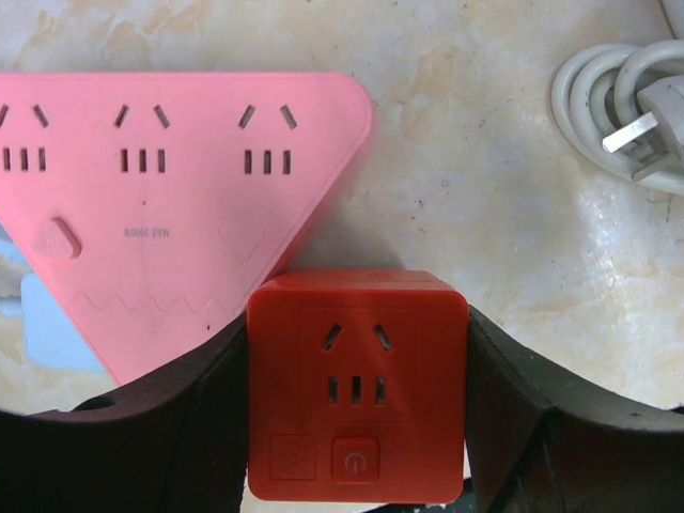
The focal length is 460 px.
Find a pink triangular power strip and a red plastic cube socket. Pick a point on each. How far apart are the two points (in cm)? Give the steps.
Pink triangular power strip: at (148, 182), depth ≈ 15.0 cm
Red plastic cube socket: at (356, 374), depth ≈ 12.0 cm
Offset in the image plane ≈ 8.8 cm
Depth offset = 15.0 - 12.0 = 3.0 cm
Total distance = sqrt(offset in the image plane^2 + depth offset^2) = sqrt(8.8^2 + 3.0^2) = 9.3 cm
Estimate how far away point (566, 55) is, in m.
0.186
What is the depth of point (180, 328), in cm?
15.7
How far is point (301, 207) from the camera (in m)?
0.150
